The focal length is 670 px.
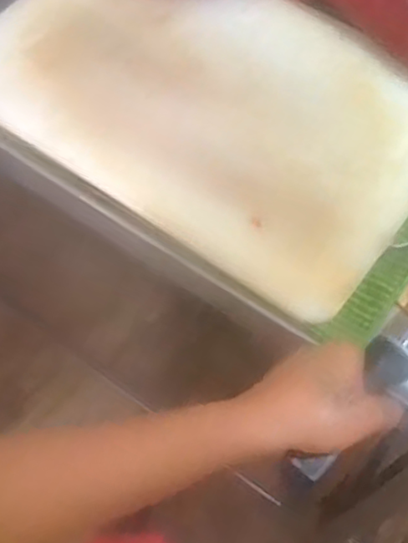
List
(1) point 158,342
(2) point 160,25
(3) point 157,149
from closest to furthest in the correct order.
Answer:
(3) point 157,149 < (2) point 160,25 < (1) point 158,342

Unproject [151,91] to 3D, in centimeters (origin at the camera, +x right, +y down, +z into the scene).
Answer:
(-4.9, -16.8, 62.9)

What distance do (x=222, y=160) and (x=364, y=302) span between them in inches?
6.88

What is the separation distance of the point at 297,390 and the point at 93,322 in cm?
105.2

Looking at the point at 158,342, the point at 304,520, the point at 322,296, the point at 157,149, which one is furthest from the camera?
the point at 158,342

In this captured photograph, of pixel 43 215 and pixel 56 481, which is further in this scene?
pixel 43 215

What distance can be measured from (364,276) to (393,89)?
0.20 m

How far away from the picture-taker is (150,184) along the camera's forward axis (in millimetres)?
585

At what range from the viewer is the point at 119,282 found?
1.42 metres

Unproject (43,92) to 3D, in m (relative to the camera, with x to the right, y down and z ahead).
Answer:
(-0.150, -0.167, 0.624)

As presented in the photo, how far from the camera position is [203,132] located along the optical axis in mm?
612

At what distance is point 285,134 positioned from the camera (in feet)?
2.00

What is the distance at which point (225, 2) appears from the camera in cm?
68.6

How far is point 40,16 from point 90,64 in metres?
0.08

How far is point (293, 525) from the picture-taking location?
1224mm

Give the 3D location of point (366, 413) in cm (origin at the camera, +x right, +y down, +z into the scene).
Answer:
(9.9, 8.7, 41.0)

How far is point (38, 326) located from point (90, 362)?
0.14 metres

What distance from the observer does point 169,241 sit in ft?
1.91

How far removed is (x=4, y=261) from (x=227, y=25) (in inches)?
36.98

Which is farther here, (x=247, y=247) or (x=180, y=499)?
(x=180, y=499)

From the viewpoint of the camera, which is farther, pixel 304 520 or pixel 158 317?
pixel 158 317

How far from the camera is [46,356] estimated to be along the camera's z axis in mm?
1399

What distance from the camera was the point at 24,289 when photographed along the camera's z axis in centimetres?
144.5
